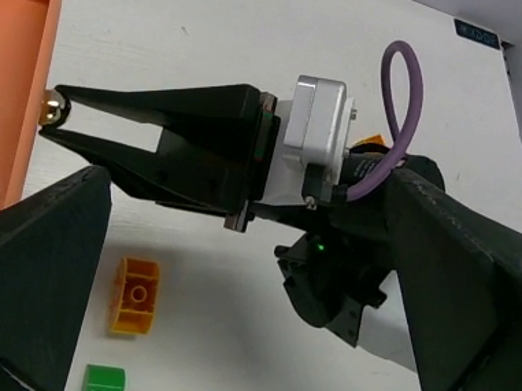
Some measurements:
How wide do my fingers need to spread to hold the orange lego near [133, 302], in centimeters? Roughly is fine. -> about 4 centimeters
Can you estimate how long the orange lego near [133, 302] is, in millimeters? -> about 62 millimeters
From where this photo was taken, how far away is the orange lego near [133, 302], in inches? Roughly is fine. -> about 18 inches
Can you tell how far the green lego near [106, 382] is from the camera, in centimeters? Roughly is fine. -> about 45 centimeters
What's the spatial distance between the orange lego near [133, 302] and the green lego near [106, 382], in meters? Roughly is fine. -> about 0.07 meters
